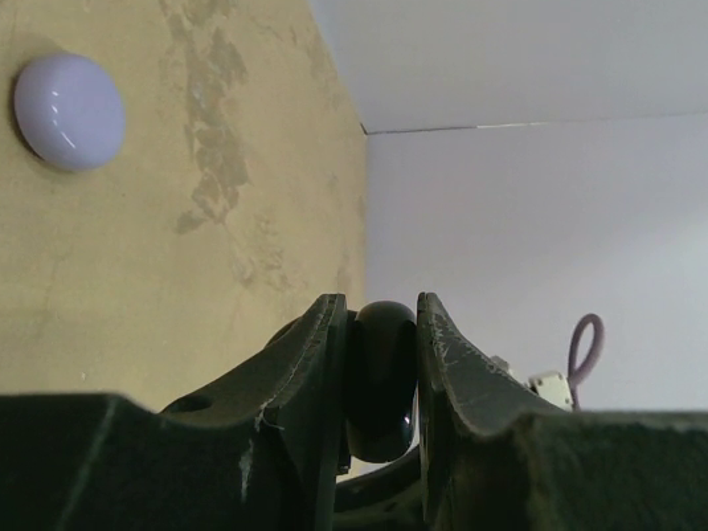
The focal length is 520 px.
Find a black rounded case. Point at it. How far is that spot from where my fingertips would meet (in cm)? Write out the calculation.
Where the fingertips would meet: at (379, 304), depth ≈ 14.8 cm
Black rounded case: at (381, 380), depth ≈ 12.5 cm
Forward = object depth − fingertip depth = 12.5 − 14.8 = -2.3 cm
Right of the fingertips ≈ 0.2 cm
Down from the fingertips ≈ 1.5 cm
Distance = √(forward² + right² + down²) = √((-2.3)² + 0.2² + 1.5²) = 2.8 cm
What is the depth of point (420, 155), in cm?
98.2
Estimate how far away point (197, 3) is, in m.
0.352
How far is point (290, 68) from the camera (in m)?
0.545
